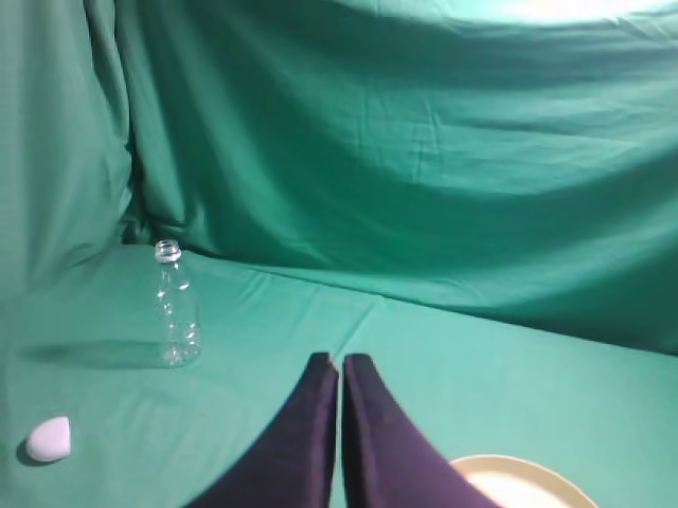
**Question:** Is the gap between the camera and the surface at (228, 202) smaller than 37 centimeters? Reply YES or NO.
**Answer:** NO.

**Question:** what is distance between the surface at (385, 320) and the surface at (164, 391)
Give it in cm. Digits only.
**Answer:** 33.4

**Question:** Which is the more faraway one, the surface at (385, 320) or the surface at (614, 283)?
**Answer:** surface at (385, 320)

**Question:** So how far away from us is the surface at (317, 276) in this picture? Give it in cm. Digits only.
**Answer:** 91.4

